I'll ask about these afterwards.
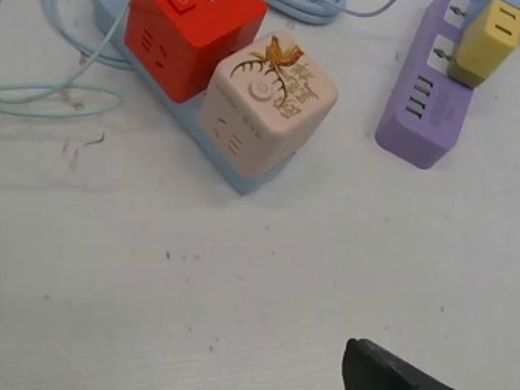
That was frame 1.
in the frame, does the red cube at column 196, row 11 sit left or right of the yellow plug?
left
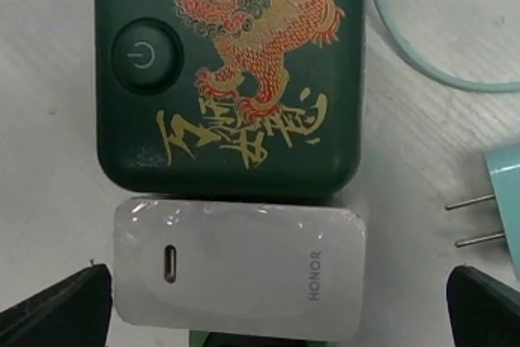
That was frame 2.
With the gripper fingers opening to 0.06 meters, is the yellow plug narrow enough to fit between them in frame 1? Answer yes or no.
yes
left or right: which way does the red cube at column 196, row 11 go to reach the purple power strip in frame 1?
right
